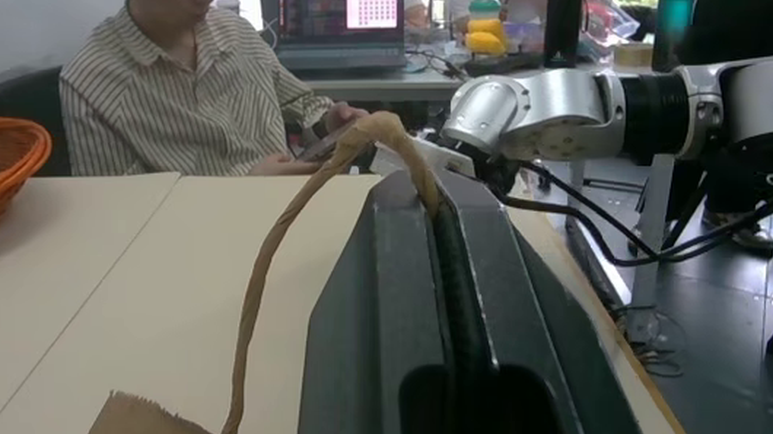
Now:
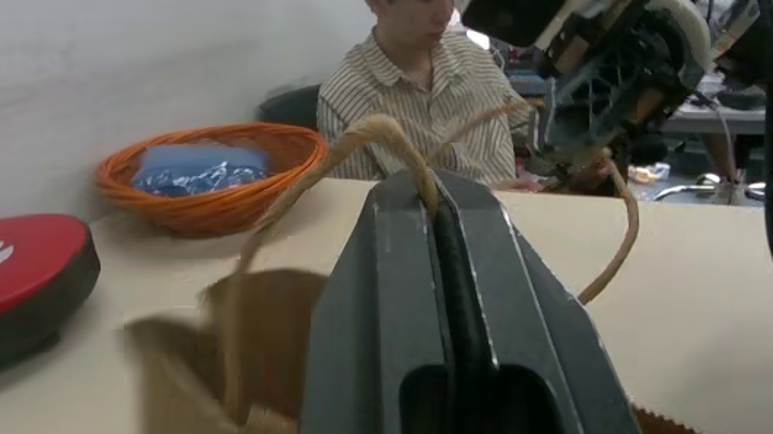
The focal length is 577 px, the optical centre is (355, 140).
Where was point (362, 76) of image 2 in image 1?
[114, 55]
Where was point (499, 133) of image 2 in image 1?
[269, 110]
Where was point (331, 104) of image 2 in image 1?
[77, 87]
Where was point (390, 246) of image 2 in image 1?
on the gripper
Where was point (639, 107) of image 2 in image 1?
moved
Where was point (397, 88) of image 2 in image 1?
[156, 68]
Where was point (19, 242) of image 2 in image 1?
out of view
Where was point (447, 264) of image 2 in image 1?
on the gripper
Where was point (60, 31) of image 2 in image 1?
out of view
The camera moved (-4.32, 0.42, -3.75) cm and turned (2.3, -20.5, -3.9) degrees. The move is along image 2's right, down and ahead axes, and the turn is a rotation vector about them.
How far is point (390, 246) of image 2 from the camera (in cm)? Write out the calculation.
Same point in image 1: it moves with the camera, so can't triangulate
Depth by eye ≈ 7.0 cm
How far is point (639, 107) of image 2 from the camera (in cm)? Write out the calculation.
Same point in image 1: it moved, so can't triangulate
Depth by eye ≈ 25.9 cm
